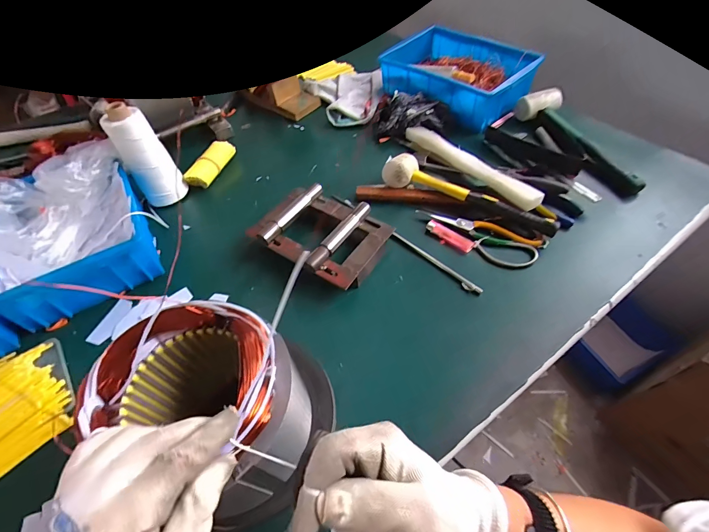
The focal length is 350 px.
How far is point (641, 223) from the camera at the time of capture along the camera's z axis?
55.3 cm

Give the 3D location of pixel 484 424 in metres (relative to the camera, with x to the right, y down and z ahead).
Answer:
(0.145, 0.176, 0.387)

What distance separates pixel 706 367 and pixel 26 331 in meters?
1.23

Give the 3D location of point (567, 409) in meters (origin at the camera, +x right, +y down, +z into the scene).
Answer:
(0.686, 0.461, 1.120)

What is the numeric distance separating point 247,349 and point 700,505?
1.129 feet

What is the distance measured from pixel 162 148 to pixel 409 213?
1.442ft

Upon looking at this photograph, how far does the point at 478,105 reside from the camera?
0.67 metres

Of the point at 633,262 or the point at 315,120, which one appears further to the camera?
the point at 315,120

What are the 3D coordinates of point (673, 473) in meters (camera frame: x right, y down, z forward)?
(0.861, 0.559, 0.937)

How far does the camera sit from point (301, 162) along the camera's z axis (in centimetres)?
69.8

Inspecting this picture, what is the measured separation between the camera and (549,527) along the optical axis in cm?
23.8

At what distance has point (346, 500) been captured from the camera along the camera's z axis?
186 millimetres

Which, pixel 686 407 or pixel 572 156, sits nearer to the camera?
pixel 572 156

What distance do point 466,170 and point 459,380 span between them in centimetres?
36.1

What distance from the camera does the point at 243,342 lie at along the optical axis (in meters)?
0.27

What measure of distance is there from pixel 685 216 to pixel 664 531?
0.51 metres

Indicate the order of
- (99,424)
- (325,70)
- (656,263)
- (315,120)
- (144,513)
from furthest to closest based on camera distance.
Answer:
(325,70) → (315,120) → (656,263) → (99,424) → (144,513)

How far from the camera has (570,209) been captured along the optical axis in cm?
58.7

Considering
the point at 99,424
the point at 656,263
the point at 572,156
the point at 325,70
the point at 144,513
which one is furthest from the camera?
the point at 325,70

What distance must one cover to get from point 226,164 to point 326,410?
1.731ft

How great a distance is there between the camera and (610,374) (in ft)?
3.42

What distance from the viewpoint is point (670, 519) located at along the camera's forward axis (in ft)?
0.83

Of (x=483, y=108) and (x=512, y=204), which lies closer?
(x=512, y=204)
